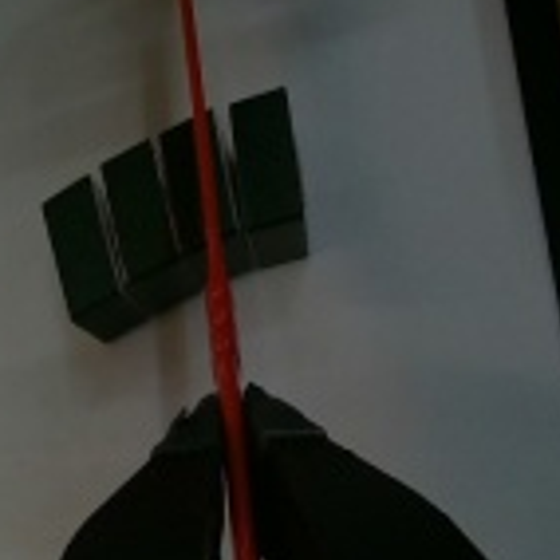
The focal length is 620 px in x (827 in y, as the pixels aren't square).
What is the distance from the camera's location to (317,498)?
0.09 metres

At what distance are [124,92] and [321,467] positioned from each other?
0.20m

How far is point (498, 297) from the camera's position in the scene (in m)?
0.23

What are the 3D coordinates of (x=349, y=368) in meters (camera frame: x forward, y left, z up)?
(0.233, -0.025, -0.025)

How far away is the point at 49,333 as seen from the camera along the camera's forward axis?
0.809ft

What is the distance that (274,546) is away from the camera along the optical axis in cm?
10.9

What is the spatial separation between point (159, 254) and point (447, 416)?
11.1 cm

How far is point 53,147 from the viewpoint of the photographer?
0.862ft

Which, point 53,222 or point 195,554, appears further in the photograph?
point 53,222

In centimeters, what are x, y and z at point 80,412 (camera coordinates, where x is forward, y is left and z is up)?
(23.9, 8.0, -4.0)

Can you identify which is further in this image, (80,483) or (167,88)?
(167,88)

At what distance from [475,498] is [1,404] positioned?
0.19m

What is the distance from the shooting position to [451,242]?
238mm

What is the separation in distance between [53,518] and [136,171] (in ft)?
0.35

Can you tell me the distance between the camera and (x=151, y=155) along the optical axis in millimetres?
217

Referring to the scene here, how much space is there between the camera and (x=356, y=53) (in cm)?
25.7

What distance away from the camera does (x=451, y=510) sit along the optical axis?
22.0 cm

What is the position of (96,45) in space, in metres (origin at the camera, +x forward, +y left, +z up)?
(0.270, 0.081, 0.077)

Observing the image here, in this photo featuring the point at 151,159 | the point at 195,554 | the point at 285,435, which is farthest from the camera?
the point at 151,159

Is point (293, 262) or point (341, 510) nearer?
point (341, 510)

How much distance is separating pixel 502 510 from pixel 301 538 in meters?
0.15

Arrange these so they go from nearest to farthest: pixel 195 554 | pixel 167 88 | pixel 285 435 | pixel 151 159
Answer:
pixel 195 554 < pixel 285 435 < pixel 151 159 < pixel 167 88

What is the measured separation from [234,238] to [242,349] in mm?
41
